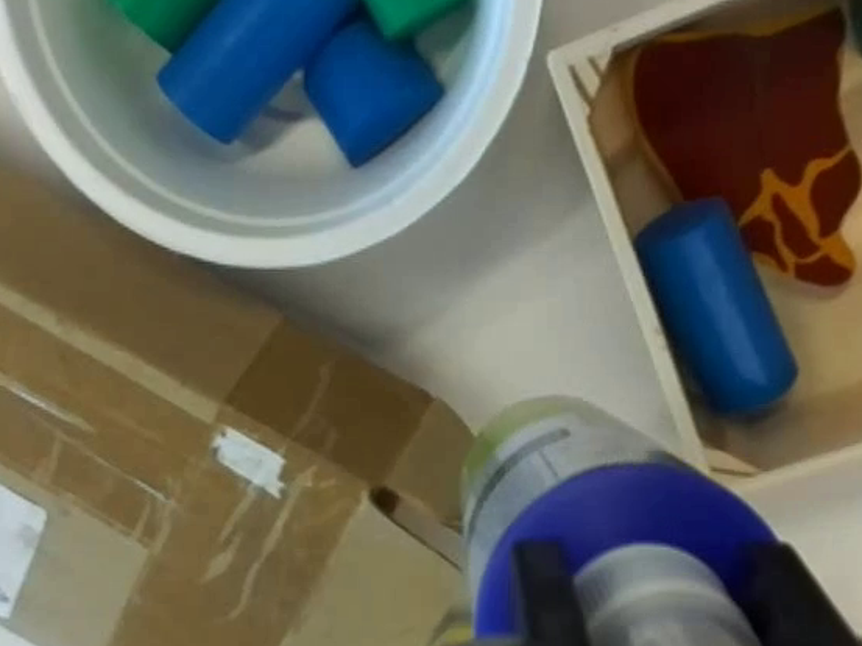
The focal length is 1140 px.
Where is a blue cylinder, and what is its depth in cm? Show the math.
Position in the image: (284, 7)
Edge pixels: (219, 2), (297, 71)
Span in the image = √((297 - 219)² + (71 - 2)²) = 104 px
Real span ≈ 2.9 cm
Depth = focal length · real span / span in the image = 1140 · 2.9 / 104 = 31.8 cm
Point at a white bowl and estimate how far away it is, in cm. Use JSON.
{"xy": [264, 202], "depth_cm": 34.4}
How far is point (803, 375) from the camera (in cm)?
37.5
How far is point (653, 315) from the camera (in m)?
0.335
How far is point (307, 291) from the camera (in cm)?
39.0
